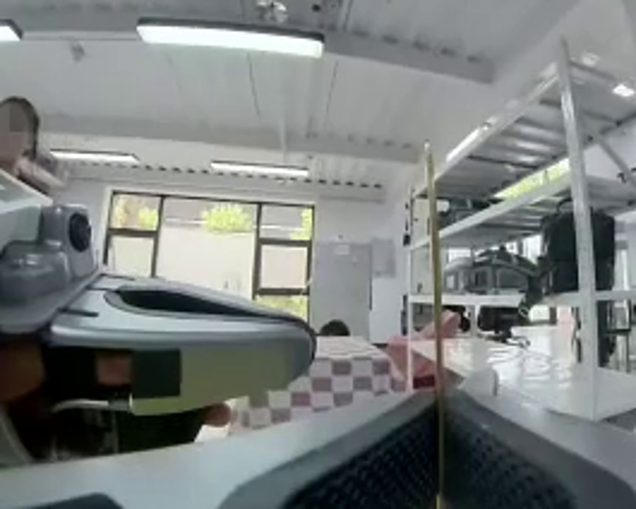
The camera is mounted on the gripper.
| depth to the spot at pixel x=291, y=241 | 5.50 metres |
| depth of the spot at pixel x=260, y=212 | 5.56 metres |
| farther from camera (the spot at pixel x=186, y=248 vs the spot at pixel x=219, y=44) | the spot at pixel x=186, y=248 |
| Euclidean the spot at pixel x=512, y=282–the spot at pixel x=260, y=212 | 4.33 metres |
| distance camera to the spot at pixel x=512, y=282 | 1.72 metres |
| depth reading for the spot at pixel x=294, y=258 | 5.48 metres |
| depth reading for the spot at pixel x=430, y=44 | 2.38 metres |
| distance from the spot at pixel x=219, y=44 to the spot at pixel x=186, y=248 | 3.83 metres |
